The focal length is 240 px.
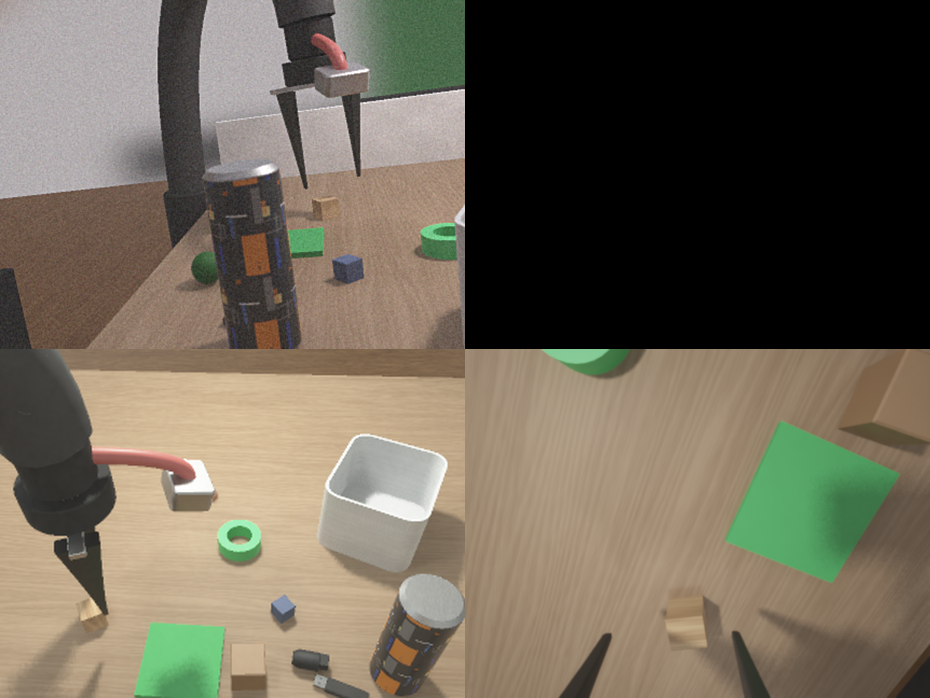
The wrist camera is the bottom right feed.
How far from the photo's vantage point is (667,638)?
19.6 cm

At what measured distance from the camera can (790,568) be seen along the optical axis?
0.177 m

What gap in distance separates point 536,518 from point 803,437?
18.4 centimetres

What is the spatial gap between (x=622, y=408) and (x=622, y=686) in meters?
0.220

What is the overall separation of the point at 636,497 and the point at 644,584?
6.5 centimetres

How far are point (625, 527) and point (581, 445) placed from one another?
60mm

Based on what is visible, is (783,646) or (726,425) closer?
(726,425)

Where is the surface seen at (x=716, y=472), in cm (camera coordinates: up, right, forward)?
(3.3, 1.2, 16.0)

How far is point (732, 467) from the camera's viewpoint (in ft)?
0.520

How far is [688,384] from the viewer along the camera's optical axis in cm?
14.6

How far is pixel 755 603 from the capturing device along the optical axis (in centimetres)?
18.6

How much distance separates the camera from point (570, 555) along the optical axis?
177mm

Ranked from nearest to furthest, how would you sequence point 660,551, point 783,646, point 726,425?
point 726,425
point 660,551
point 783,646

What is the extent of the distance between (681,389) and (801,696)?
25.7 cm

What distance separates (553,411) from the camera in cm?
15.1

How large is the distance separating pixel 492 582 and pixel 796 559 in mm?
225

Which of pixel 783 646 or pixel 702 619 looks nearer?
pixel 702 619

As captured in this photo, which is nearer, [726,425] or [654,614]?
[726,425]

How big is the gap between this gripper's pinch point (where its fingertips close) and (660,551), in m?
0.059

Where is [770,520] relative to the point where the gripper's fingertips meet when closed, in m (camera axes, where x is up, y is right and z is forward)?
(0.065, 0.062, 0.024)

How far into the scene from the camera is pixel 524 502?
167 millimetres

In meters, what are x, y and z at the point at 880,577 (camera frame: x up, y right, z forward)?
(-0.040, 0.133, 0.178)

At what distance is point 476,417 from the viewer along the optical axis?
0.502ft

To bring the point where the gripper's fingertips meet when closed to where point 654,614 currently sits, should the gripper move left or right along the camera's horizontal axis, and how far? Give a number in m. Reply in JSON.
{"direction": "left", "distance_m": 0.019}

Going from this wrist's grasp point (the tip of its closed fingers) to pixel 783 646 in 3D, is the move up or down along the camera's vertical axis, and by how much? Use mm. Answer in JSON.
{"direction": "down", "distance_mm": 37}

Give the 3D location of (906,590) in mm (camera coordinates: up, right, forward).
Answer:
(-49, 155, 180)

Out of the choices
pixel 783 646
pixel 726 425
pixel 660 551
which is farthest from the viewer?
pixel 783 646
